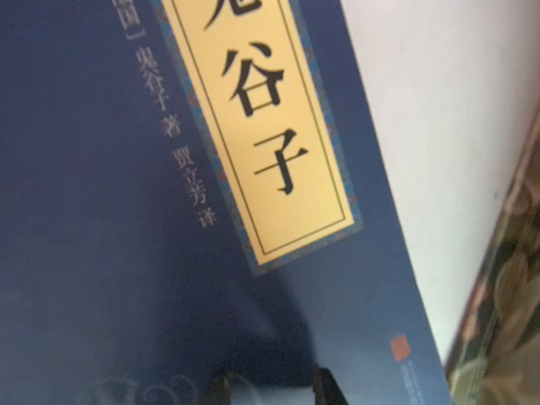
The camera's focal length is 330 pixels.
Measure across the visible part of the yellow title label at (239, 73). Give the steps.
Real size ≈ 3.1 cm
Edges: (194, 90), (303, 50)
Size in the image = √((303 − 194)² + (90 − 50)²) = 116 px
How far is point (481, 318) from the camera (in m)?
0.118
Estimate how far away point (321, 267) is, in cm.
10.4
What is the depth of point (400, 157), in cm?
10.6
